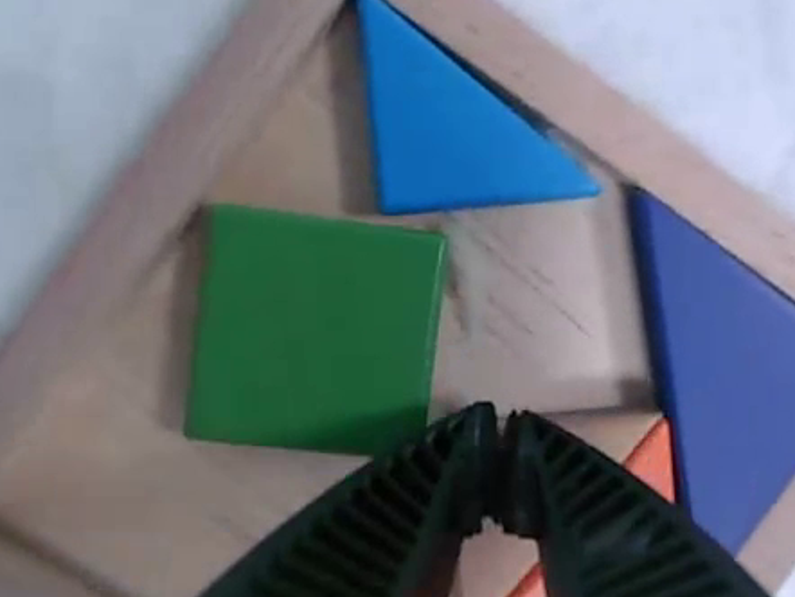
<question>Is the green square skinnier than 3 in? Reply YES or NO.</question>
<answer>YES</answer>
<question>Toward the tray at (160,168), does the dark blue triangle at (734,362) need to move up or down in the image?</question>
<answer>up</answer>
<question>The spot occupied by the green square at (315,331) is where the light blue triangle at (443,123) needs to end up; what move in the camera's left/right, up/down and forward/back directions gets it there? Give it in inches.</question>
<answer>0.8 in left, 1.3 in down, 0.0 in forward</answer>
